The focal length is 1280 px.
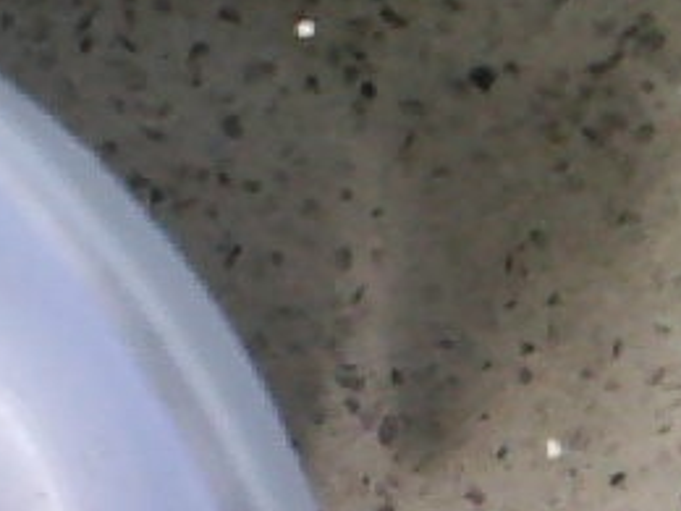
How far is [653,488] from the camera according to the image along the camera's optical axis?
14.4cm

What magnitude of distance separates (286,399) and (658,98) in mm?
54

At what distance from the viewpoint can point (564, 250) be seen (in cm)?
14.3

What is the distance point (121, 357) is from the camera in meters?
0.130

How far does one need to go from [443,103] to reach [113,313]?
45 millimetres

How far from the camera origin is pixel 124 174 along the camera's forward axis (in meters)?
0.148

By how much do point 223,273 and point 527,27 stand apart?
44mm

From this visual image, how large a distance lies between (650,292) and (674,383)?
11 mm

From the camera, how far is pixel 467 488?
0.482 ft

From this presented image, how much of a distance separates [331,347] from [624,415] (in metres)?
0.034

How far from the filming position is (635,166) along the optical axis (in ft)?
0.465

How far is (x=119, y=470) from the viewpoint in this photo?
13.6cm

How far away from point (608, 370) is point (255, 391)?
1.85 inches

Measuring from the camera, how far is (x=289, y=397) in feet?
0.488

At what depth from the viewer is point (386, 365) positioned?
14.7 centimetres

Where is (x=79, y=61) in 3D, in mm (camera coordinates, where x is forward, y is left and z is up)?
(147, 30, 22)

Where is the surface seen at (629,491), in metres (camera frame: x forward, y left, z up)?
(0.145, -0.032, -0.026)

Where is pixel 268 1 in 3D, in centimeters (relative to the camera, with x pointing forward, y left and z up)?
(14.5, 0.8, 2.9)
